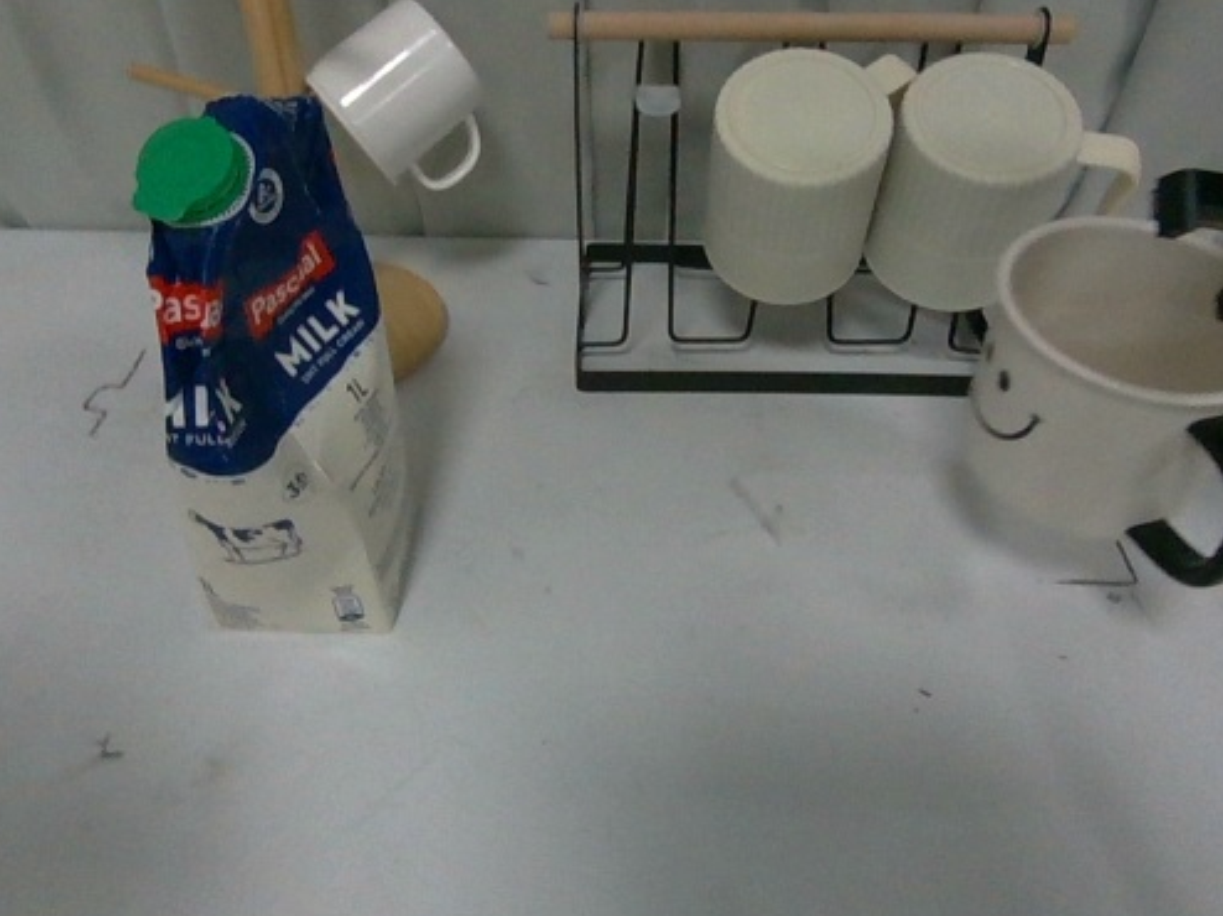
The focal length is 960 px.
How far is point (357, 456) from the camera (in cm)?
35.8
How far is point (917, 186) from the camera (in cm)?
42.0
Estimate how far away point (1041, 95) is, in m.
0.424
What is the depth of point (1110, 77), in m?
0.542
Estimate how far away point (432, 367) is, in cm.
52.9
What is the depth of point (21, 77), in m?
0.576
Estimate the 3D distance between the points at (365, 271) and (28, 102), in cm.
31.9
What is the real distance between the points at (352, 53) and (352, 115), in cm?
3.8
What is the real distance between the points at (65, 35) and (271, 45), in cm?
18.2
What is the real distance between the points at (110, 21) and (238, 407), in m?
0.337
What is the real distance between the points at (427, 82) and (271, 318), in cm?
20.0
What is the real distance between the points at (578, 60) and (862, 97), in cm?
15.7
